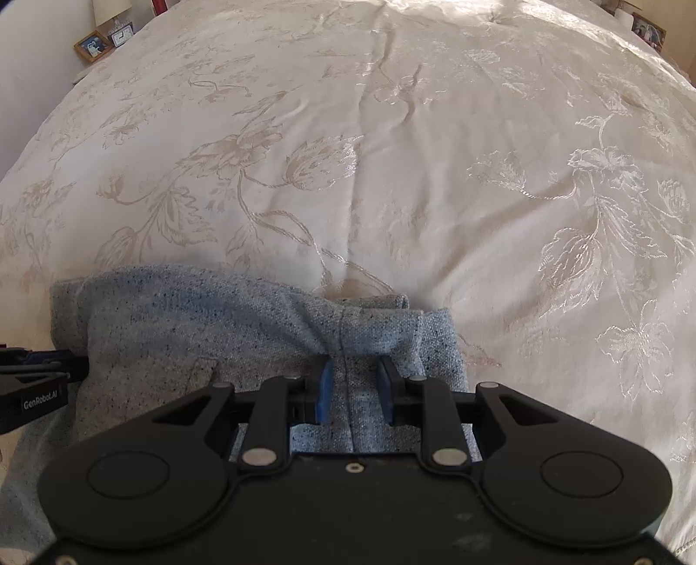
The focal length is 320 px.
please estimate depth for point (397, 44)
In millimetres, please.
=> roughly 322 mm
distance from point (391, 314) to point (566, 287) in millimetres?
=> roughly 110 mm
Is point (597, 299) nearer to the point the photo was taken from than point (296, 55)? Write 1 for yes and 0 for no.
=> 1
